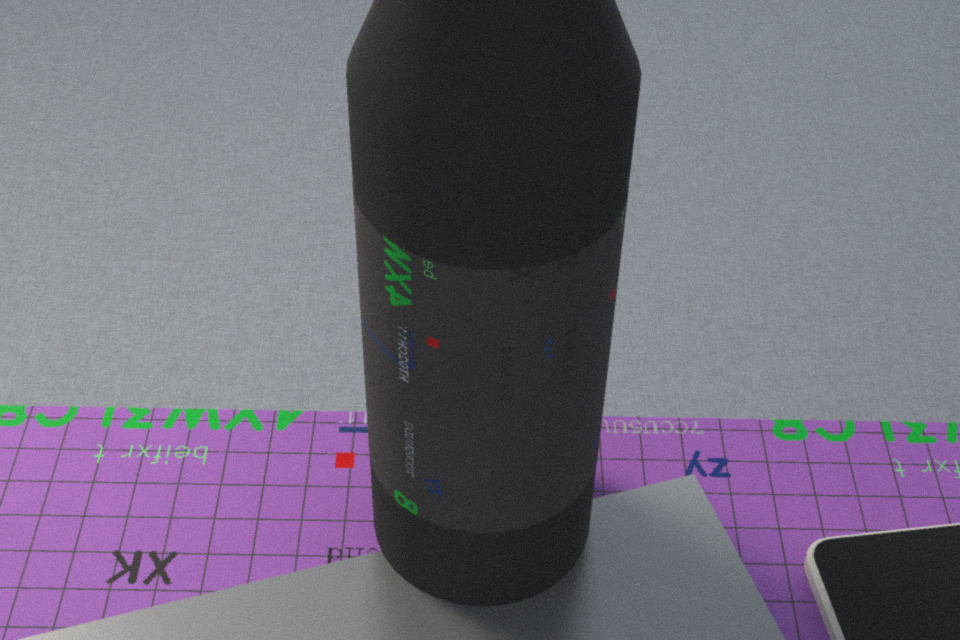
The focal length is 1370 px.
**Question:** Along the viewing direction, how far away is the spot at pixel 646,350?
**Answer:** 1.87 metres.

**Question:** From where the camera sits, does the spot at pixel 930,555 lie nearer than the spot at pixel 167,102? Answer yes or no.
**Answer:** Yes.

**Question:** Is the spot at pixel 353,338 in front of the spot at pixel 377,411, as seen from the camera? Answer yes or no.
**Answer:** No.

